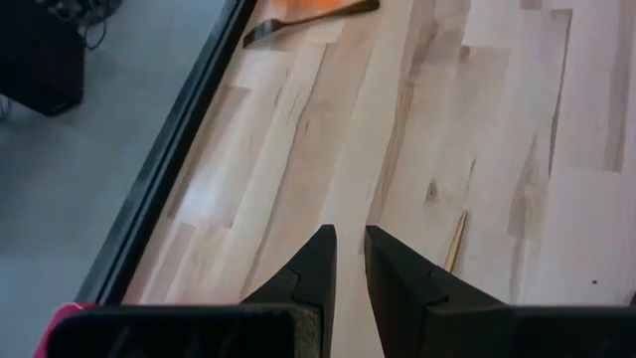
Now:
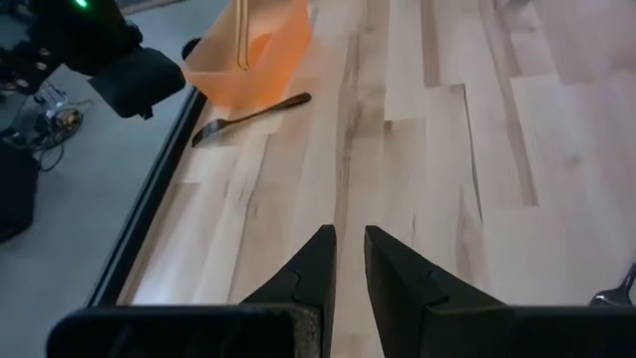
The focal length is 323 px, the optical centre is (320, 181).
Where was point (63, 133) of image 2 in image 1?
[104, 8]
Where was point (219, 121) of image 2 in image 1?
[273, 22]
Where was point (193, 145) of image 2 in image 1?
[244, 46]
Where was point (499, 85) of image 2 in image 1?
[619, 15]
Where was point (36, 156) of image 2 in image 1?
[81, 32]
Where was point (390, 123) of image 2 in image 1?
[467, 49]
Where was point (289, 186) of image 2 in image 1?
[344, 105]
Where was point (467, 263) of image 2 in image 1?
[522, 218]
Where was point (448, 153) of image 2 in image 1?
[529, 95]
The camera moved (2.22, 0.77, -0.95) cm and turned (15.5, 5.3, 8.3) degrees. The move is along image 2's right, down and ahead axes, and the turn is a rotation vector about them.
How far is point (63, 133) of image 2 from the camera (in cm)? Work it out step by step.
Same point in image 1: (104, 8)
Lens distortion: small
Without the rotation = (104, 8) rotated by (-15.5, -5.3, -8.3) degrees = (64, 133)
Parallax in x = 64 - 63 = 1 px, too small to triangulate
Depth ~ 227.9 cm
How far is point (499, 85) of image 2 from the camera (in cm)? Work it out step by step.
Same point in image 1: (619, 15)
Lens distortion: small
Without the rotation = (619, 15) rotated by (-15.5, -5.3, -8.3) degrees = (526, 90)
Parallax in x = 526 - 499 = 27 px
Pixels from centre = 526 - 320 = 206 px
Depth = (focal length * move right - pixels from centre * move ahead) / parallax = (323 * 2.22 - 206 * (-0.95)) / 27 = (717.06 - (-195.7)) / 27 = 912.76 / 27 = 33.8 cm
